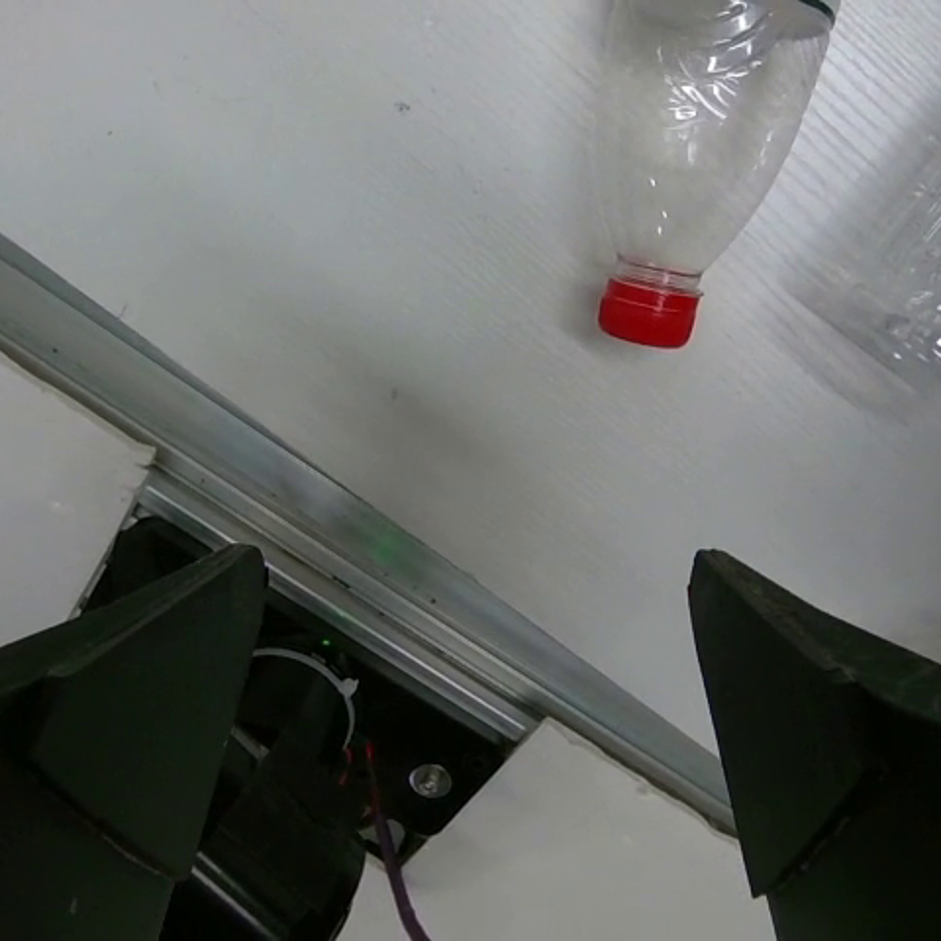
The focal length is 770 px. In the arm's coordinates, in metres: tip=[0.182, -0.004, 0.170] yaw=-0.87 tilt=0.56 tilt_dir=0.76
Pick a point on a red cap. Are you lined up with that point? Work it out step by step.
Red cap: at (643, 314)
Going straight down, the gripper lands at: (506, 386)
Offset right in the image ~ 0.045 m
Offset up in the image ~ 0.034 m
Image right, in the arm's axes = (cos(yaw), sin(yaw)) = (cos(-0.87), sin(-0.87)) = (0.645, -0.764)
Image up, in the arm's axes = (-sin(yaw), cos(yaw)) = (0.764, 0.645)
Move = offset right * image right + offset up * image up = 0.045 * (0.645, -0.764) + 0.034 * (0.764, 0.645) = (0.055, -0.012) m
Goal = tip + move = (0.182, -0.004) + (0.055, -0.012) = (0.237, -0.016) m
Length of the move = sqrt(0.055**2 + (-0.012)**2) = 0.056 m
Lined up (within 0.02 m)? 0.056 >= 0.02, so no
